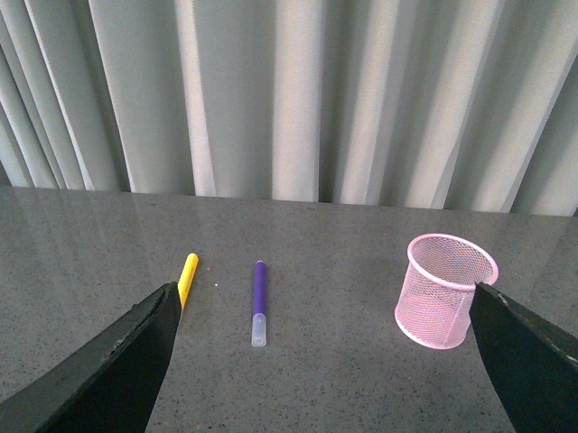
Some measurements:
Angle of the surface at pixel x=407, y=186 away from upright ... 5 degrees
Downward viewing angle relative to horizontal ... 30 degrees
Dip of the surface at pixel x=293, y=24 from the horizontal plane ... 82 degrees
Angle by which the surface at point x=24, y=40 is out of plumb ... 8 degrees
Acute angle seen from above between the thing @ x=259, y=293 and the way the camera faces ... 4 degrees
